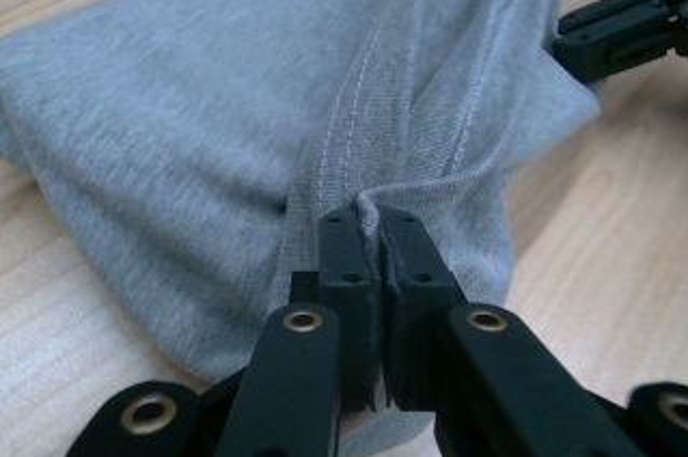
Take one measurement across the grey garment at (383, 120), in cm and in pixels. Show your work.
Physical size ~ 19.2 cm
Edges: (54, 209), (563, 72)
Apparent size = sqrt((563 - 54)**2 + (209 - 72)**2) = 527 px
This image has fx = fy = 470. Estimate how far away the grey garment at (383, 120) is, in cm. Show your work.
Distance = focal length * physical size / apparent size = 470 * 19.2 / 527 = 17.1 cm
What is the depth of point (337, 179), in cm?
12.4
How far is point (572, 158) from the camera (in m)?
0.203
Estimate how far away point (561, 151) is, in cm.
20.3
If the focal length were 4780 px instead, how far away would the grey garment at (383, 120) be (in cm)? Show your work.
Distance = focal length * physical size / apparent size = 4780 * 19.2 / 527 = 174.1 cm
